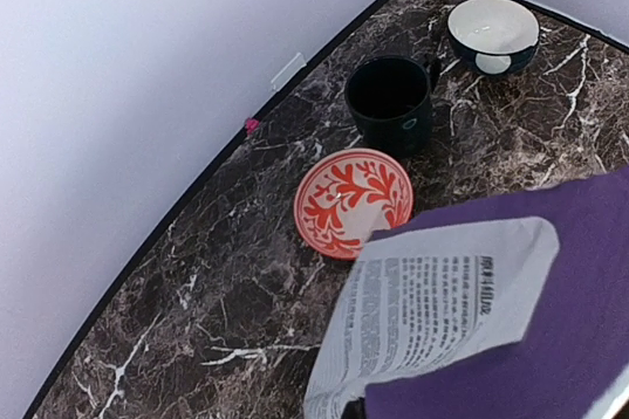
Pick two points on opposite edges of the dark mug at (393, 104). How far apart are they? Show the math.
Actual size ≈ 8.9 cm
Edges: (346, 98), (432, 110)
Apparent size = √((432 − 346)² + (110 − 98)²) = 87 px
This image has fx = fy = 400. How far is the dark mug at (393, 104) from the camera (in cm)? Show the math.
Distance from the camera = focal length × actual size ÷ apparent size = 400 × 8.9 ÷ 87 = 40.9 cm
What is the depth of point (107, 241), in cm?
44.9
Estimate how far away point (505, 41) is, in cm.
42.3
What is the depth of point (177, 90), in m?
0.43
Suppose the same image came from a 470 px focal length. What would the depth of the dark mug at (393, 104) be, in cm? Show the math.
Distance from the camera = focal length × actual size ÷ apparent size = 470 × 8.9 ÷ 87 = 48.1 cm
